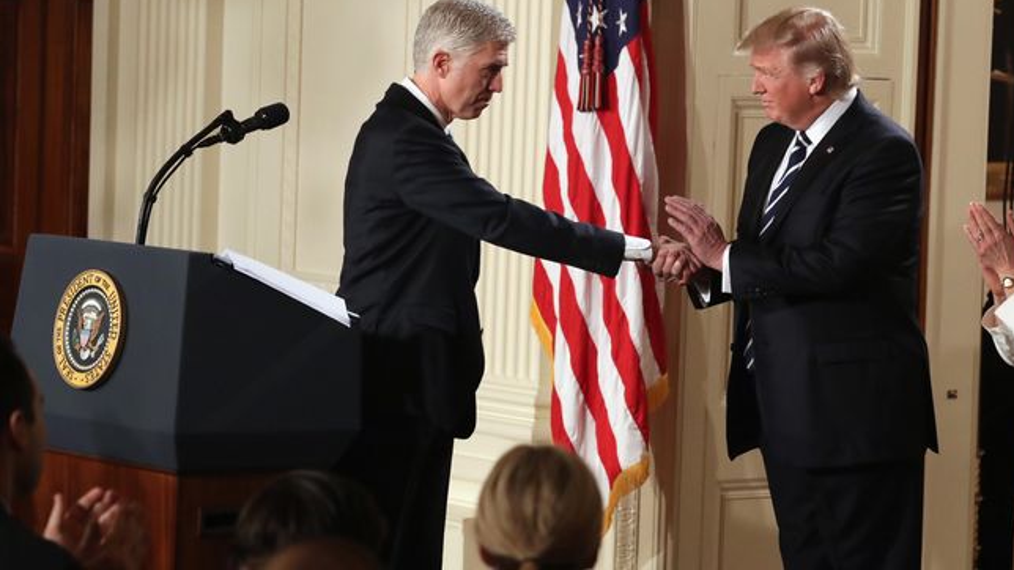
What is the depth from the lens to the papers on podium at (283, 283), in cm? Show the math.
Edge pixels: (219, 252), (351, 318)
Actual size parallel to the image plane ≈ 28.3 cm
Size in pixels = sqrt((351 - 219)^2 + (318 - 252)^2) = 148 px
Focal length ≈ 3290 px
Distance from the camera = focal length * actual size / size in pixels = 3290 * 28.3 / 148 = 629.1 cm
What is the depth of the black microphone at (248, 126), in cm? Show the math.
Edge pixels: (196, 147), (289, 108)
Actual size parallel to the image plane ≈ 23.2 cm
Size in pixels = sqrt((289 - 196)^2 + (147 - 108)^2) = 101 px
Distance from the camera = focal length * actual size / size in pixels = 3290 * 23.2 / 101 = 755.7 cm
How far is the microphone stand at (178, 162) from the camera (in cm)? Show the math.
Edge pixels: (232, 112), (134, 239)
Actual size parallel to the image plane ≈ 39.7 cm
Size in pixels = sqrt((232 - 134)^2 + (239 - 112)^2) = 160 px
Distance from the camera = focal length * actual size / size in pixels = 3290 * 39.7 / 160 = 816.3 cm
